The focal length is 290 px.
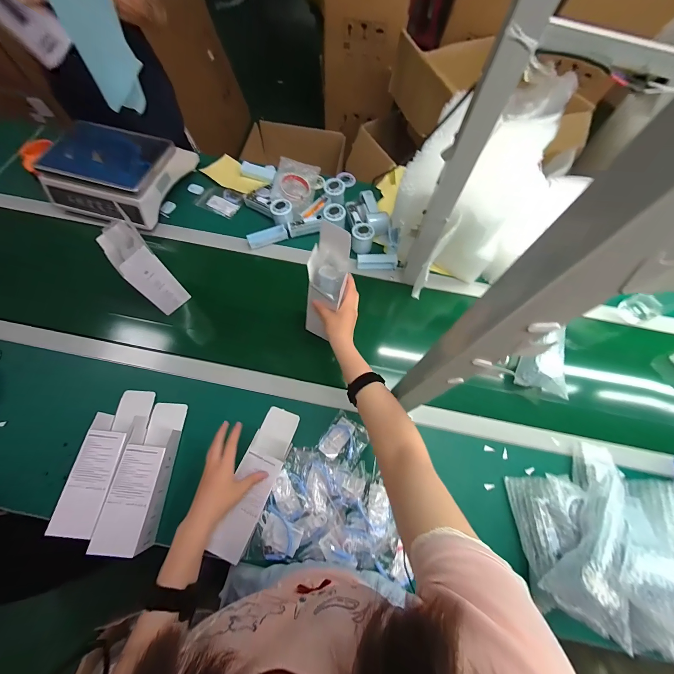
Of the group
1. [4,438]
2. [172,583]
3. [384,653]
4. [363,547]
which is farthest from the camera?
[4,438]

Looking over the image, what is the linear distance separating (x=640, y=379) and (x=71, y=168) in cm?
161.0

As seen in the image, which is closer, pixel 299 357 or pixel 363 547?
pixel 363 547

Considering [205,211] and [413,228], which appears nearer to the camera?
[413,228]

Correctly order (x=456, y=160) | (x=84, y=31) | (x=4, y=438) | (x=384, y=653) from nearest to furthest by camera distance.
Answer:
1. (x=384, y=653)
2. (x=84, y=31)
3. (x=456, y=160)
4. (x=4, y=438)

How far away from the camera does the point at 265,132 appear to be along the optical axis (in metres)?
1.30

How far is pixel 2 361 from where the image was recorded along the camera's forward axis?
630mm

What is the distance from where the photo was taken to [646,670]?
67.9cm

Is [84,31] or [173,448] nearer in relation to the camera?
[84,31]

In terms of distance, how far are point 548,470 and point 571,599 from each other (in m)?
0.21

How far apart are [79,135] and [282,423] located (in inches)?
35.50

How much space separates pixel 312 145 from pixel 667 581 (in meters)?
1.59

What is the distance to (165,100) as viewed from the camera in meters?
0.82

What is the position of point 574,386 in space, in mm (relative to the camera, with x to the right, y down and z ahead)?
(1159, 242, 1409)

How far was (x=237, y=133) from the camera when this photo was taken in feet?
6.71

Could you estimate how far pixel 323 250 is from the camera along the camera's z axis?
53.4 centimetres

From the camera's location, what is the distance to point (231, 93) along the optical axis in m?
1.83

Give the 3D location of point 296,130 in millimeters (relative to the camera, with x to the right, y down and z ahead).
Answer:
(-182, -920, 1286)

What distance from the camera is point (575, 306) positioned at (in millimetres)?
175

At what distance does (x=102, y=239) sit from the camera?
535 mm

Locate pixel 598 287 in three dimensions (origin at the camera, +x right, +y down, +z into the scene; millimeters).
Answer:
(142, -27, 156)

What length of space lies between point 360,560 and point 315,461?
182 millimetres

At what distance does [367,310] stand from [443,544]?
0.74 m
